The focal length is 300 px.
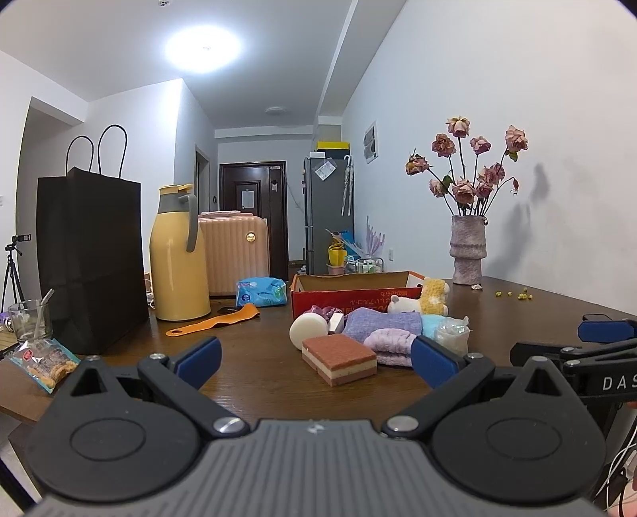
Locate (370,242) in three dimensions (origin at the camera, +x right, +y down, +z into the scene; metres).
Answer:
(0.515, -0.217, 2.849)

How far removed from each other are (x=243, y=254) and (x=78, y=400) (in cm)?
79.3

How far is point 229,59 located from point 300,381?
3132 mm

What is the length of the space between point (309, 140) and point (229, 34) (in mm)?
3105

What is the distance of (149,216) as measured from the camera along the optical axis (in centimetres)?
270.2

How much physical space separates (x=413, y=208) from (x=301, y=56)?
200.6 cm

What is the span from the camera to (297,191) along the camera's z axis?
5.056m

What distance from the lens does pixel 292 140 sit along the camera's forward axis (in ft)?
16.231

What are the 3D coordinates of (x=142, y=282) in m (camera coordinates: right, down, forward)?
(-0.407, 0.040, 0.606)

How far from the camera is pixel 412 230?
1.887 metres

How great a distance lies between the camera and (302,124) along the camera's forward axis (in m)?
4.522

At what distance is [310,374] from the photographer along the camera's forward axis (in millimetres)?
384

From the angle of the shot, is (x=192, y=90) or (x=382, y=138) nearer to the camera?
(x=382, y=138)

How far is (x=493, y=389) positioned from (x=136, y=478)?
3.99 inches

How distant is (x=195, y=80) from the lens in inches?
106.92

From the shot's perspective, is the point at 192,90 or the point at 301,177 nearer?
the point at 192,90

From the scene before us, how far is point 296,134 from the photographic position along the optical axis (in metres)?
4.691

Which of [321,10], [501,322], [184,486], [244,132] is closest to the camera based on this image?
[184,486]

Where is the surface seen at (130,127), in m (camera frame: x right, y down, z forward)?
(-2.068, -1.523, 2.558)

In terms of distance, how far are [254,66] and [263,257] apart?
277.9cm

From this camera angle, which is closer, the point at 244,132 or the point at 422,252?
the point at 422,252

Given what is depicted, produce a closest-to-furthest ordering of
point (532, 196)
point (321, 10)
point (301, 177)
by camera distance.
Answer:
point (532, 196) < point (321, 10) < point (301, 177)

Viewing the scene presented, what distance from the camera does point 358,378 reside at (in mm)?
363
